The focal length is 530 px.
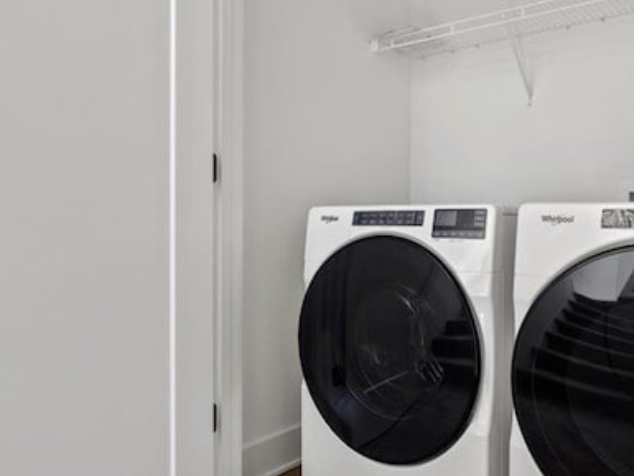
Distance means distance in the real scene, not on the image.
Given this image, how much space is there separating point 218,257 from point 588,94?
1.47 m

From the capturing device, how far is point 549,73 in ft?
6.52

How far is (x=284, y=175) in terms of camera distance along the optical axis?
1943 mm

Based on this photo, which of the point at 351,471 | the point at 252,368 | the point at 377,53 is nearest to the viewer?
the point at 351,471

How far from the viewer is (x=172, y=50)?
1492 millimetres

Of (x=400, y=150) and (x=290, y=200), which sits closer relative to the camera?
(x=290, y=200)

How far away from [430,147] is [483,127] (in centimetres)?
27

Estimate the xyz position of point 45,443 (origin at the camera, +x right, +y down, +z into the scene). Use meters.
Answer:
(-0.60, 0.46, 1.30)

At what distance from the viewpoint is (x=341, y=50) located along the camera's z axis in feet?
7.05

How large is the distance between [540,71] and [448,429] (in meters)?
1.46

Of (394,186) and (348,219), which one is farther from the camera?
(394,186)

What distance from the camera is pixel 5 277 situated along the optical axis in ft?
4.08

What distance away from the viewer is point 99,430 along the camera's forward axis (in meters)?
1.37

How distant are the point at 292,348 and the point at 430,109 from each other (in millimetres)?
1236

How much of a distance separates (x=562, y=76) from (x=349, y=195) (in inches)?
37.9

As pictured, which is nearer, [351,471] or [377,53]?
[351,471]

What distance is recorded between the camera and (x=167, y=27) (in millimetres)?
1487

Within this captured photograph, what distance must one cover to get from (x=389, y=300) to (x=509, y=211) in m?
0.41

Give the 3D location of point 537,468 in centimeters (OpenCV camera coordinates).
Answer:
(51, 53, 115)

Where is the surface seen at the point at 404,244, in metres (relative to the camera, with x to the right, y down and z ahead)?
(0.24, 0.02, 1.44)

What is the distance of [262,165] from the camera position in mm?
1880

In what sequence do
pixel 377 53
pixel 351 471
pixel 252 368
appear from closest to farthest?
pixel 351 471
pixel 252 368
pixel 377 53

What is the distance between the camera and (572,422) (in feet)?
3.61
